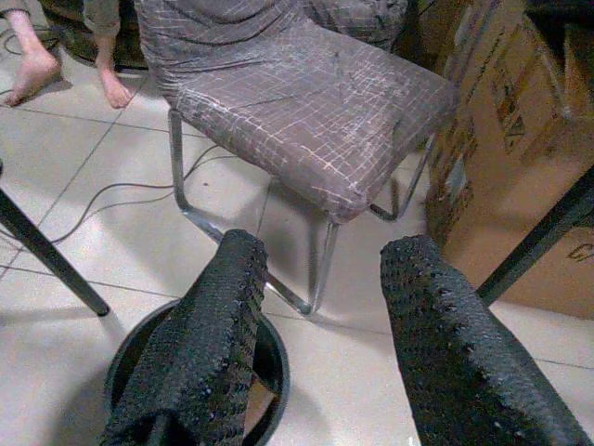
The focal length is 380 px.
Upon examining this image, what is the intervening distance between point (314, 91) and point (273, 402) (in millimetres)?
520

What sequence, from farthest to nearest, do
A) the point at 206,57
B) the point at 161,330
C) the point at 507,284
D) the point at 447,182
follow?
the point at 447,182
the point at 206,57
the point at 507,284
the point at 161,330

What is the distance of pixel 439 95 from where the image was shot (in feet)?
2.22

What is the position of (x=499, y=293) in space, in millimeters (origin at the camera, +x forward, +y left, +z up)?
(572, -311, -115)

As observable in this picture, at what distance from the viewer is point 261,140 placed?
1.892 ft

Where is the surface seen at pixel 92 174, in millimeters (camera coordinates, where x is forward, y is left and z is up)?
(1045, 565, 120)

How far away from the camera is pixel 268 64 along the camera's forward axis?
70.7 centimetres

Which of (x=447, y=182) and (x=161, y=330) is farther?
(x=447, y=182)

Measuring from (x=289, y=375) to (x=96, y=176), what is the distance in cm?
82.0

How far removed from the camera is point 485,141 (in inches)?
29.40

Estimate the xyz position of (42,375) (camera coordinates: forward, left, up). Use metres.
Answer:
(0.735, 0.495, -0.309)

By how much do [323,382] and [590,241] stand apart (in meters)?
0.56

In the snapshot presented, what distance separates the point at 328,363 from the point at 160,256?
46.5 centimetres

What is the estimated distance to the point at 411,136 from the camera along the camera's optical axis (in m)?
0.61

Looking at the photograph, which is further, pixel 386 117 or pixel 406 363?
pixel 386 117

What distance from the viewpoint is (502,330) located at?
6.7 cm

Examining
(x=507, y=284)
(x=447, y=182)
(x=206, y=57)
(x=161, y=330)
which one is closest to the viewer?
(x=161, y=330)

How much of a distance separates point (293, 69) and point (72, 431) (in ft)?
2.55

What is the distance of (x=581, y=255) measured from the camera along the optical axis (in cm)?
70.0

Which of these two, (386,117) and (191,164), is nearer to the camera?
(386,117)

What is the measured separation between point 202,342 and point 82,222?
3.392ft

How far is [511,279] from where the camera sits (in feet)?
1.78

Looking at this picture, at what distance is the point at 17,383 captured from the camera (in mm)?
725
